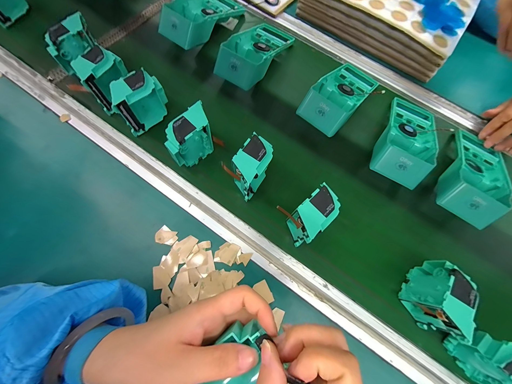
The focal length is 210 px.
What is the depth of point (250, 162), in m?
0.297
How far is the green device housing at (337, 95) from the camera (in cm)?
39.8
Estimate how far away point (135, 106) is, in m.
0.323
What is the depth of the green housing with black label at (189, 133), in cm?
32.6
